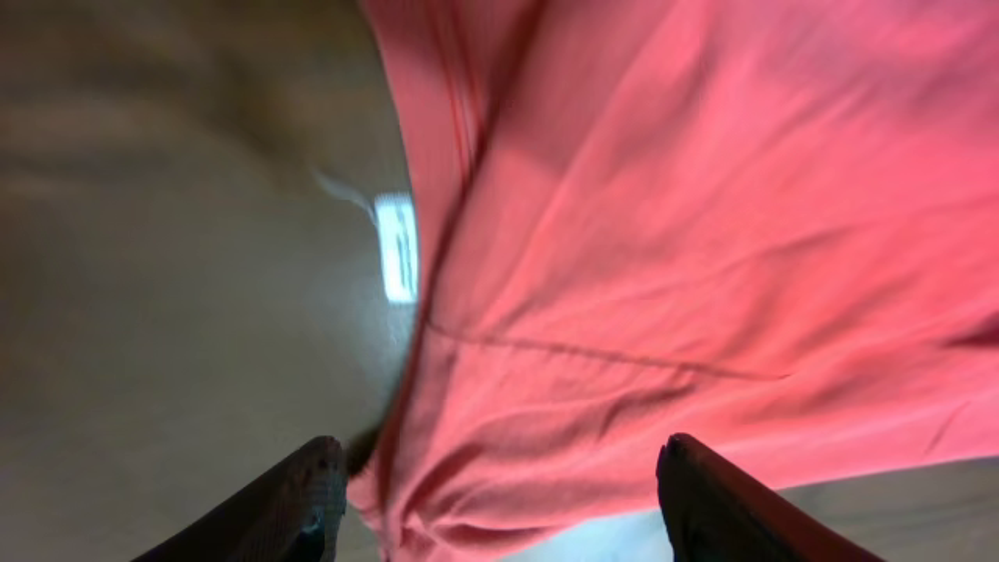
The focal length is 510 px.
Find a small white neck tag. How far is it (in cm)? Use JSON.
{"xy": [394, 203], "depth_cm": 14.8}
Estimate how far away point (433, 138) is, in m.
0.143
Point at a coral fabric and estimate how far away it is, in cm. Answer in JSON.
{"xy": [706, 166], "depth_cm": 15.9}
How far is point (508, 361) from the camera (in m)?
0.177
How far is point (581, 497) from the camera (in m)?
0.210
